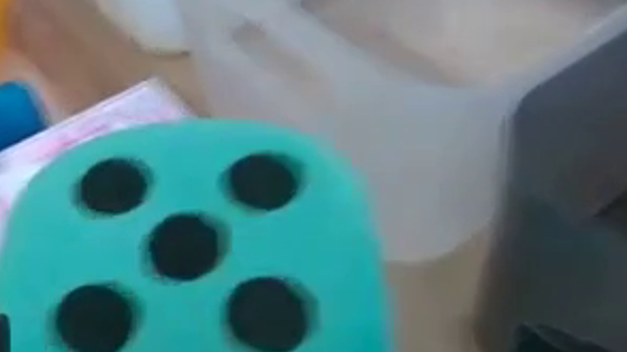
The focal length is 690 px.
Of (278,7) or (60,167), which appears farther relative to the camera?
(278,7)

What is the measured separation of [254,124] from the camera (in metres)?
0.151

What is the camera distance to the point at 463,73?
296 millimetres

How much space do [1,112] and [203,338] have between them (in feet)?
0.513

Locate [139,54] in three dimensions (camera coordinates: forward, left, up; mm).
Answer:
(301, 76, 53)

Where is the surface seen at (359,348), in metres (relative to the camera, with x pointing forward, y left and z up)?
(0.121, -0.008, -0.030)

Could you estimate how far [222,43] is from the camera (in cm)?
23.6

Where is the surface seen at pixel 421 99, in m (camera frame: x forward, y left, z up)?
(0.168, -0.024, 0.017)

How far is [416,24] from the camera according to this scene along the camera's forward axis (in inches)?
12.46

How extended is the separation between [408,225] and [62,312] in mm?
117

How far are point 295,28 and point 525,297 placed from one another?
89 millimetres

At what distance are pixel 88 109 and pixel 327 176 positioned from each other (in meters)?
0.138

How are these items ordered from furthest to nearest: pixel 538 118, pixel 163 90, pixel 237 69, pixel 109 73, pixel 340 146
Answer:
pixel 109 73 > pixel 163 90 > pixel 237 69 > pixel 340 146 > pixel 538 118

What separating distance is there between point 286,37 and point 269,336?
9.6 cm

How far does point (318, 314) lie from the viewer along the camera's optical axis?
12.4 centimetres

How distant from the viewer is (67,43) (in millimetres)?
304

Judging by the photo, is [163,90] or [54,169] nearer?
[54,169]

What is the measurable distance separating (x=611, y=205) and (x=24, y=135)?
0.203 meters

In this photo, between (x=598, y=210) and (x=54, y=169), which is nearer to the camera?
(x=54, y=169)

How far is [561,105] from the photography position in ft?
0.596

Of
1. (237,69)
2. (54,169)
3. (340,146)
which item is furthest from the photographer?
(237,69)

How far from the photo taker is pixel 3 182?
225 millimetres

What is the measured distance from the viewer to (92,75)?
11.43 inches
